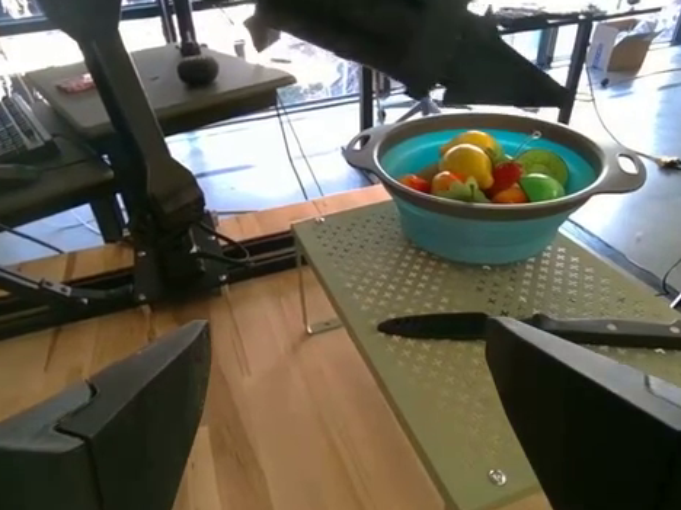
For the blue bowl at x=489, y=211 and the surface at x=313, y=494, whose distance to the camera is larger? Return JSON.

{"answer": "surface at x=313, y=494"}

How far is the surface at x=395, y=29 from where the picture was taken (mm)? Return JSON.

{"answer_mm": 294}

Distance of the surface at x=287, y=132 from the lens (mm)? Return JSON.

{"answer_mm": 3344}

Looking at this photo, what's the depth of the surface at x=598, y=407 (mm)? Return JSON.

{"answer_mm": 74}

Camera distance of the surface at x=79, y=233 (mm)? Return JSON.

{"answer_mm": 1869}

